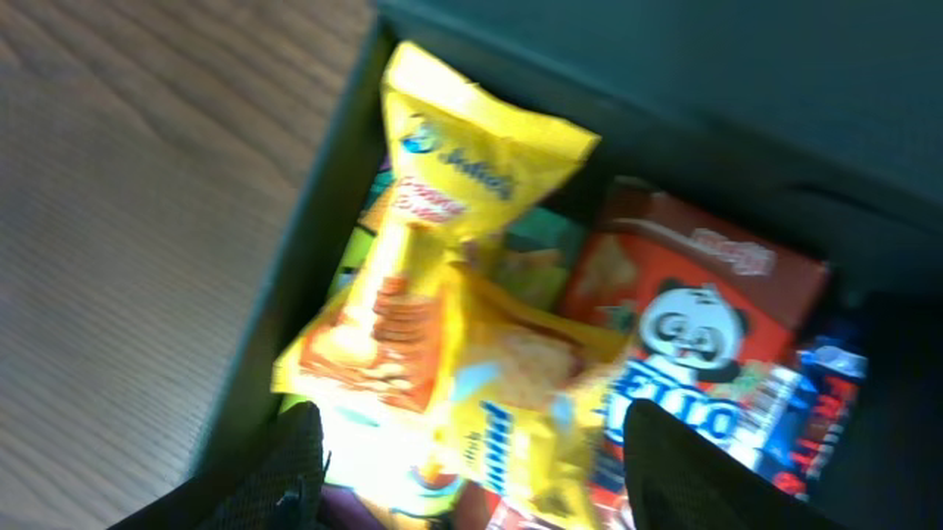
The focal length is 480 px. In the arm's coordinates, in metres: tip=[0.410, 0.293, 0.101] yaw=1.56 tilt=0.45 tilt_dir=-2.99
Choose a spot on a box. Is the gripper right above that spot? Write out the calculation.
Box: pixel (722, 115)
Spot straight below the gripper: (478, 389)
Gap right in the image ≈ 0.060 m
Gap up in the image ≈ 0.072 m
Image right, in the arm's axes = (cos(yaw), sin(yaw)) = (cos(1.56), sin(1.56)) = (0.011, 1.000)
Image up, in the arm's axes = (-sin(yaw), cos(yaw)) = (-1.000, 0.011)
Move = gap right * image right + gap up * image up = 0.060 * (0.011, 1.000) + 0.072 * (-1.000, 0.011) = (-0.071, 0.061) m
Target = tip + move = (0.410, 0.293) + (-0.071, 0.061) = (0.339, 0.354) m
Length of the move = sqrt((-0.071)^2 + 0.061^2) = 0.094 m
Lined up (within 0.02 m)? 0.094 >= 0.02, so no
